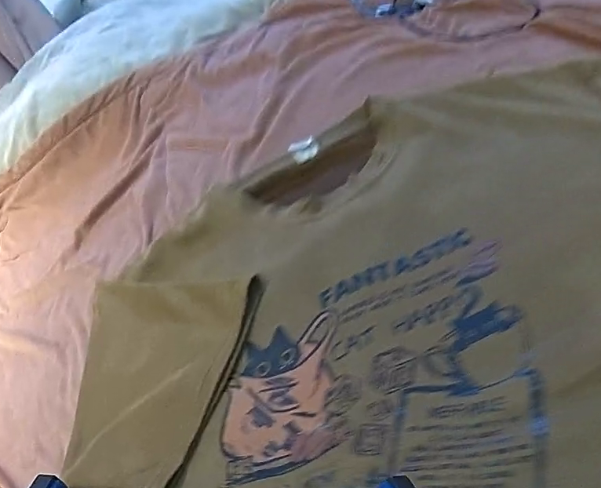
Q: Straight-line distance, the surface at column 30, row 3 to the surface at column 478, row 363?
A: 58.3 inches
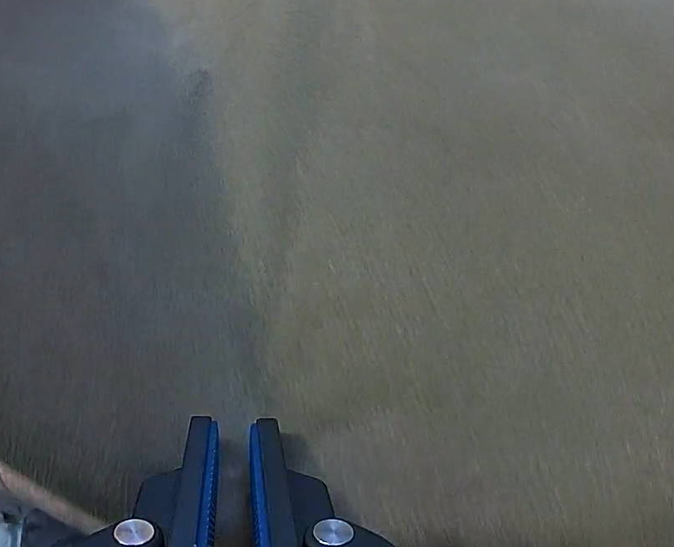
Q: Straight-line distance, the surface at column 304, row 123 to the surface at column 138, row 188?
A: 2.3 inches
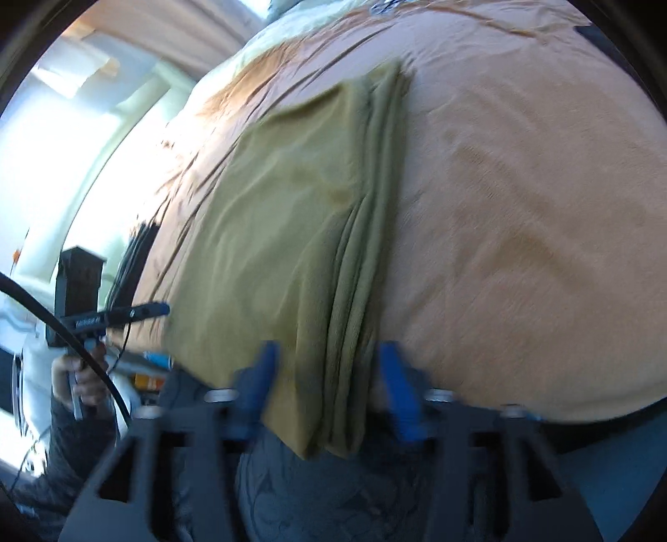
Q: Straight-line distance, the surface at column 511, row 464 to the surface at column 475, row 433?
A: 0.6 inches
